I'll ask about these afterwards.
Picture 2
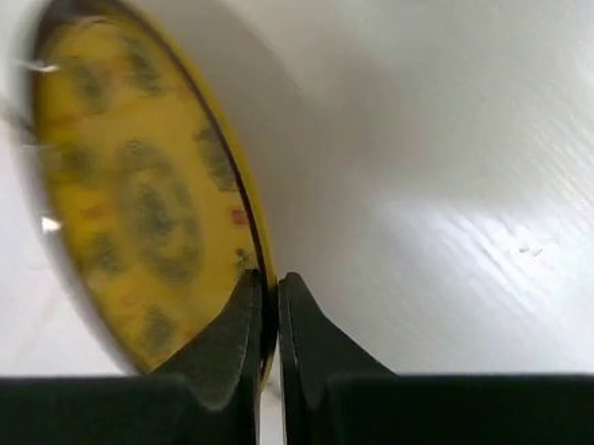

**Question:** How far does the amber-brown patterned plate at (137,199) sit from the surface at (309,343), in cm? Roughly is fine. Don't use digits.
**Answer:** Twelve centimetres.

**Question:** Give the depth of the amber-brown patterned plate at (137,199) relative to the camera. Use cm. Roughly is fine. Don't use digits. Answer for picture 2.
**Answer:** Nineteen centimetres.

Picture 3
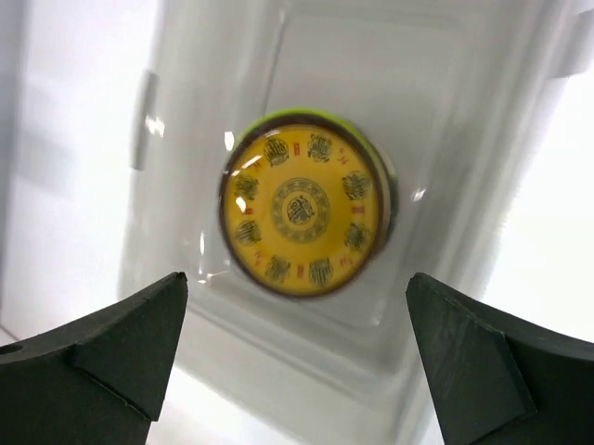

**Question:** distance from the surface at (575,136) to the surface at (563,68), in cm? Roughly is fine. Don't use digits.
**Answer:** Five centimetres.

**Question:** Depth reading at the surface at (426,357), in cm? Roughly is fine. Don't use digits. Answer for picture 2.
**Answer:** Twenty centimetres.

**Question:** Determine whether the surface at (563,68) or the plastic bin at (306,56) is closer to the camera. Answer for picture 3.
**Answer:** The surface at (563,68).

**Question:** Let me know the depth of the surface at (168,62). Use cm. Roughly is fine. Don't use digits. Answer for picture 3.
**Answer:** Forty-four centimetres.

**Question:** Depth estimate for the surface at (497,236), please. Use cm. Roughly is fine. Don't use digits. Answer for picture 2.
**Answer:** Seventeen centimetres.

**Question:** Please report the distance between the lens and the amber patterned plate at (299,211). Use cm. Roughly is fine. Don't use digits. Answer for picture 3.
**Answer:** Thirty-one centimetres.

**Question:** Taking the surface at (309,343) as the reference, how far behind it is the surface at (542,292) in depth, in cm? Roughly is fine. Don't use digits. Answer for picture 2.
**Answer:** Eight centimetres.

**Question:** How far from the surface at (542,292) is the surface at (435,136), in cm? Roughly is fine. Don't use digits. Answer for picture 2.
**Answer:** Six centimetres.

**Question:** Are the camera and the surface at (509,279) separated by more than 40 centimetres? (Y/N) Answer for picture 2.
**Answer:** N.

